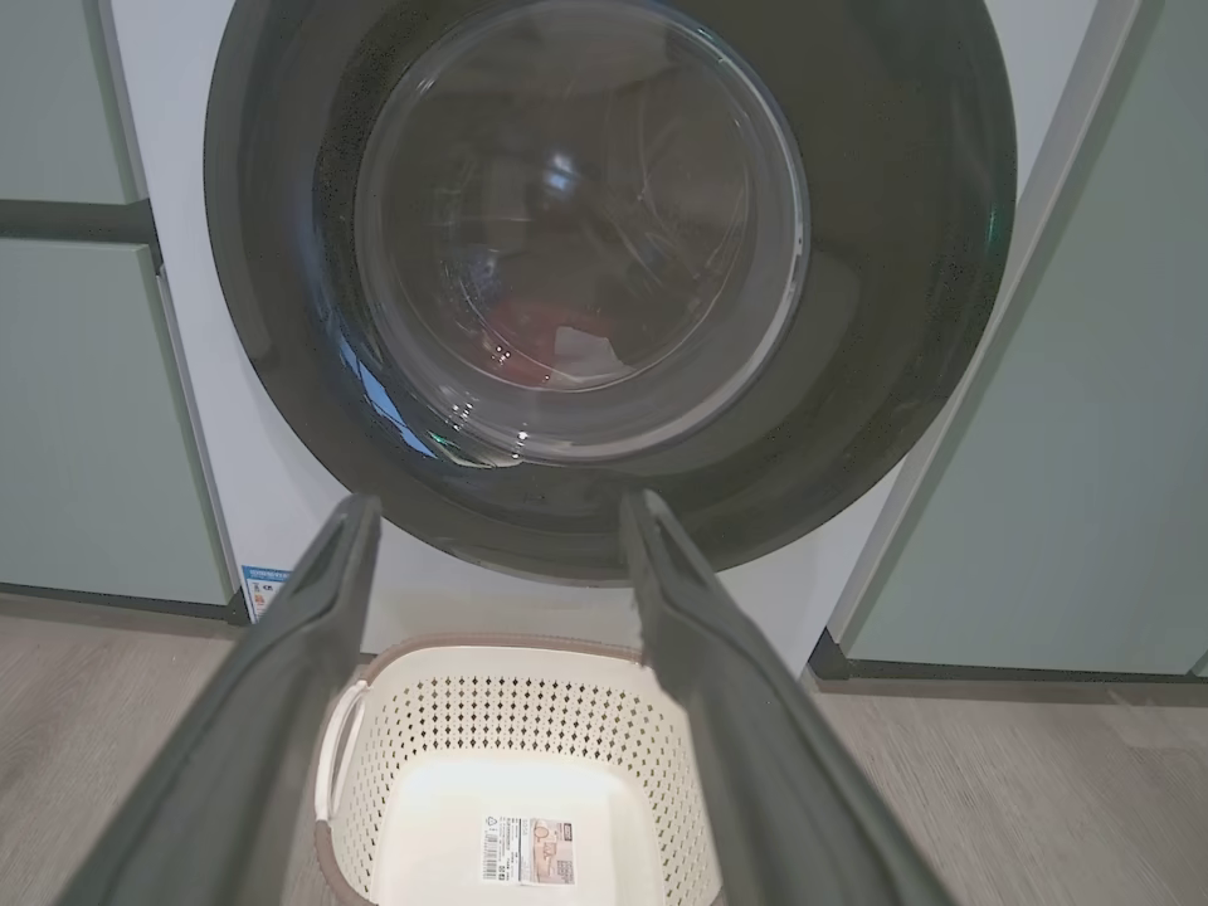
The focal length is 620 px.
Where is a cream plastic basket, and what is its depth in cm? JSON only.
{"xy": [490, 727], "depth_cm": 60.4}
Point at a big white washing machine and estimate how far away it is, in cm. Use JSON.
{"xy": [485, 224], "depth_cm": 45.5}
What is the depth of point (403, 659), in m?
0.552
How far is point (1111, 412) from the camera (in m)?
0.478
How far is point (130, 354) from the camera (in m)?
0.508
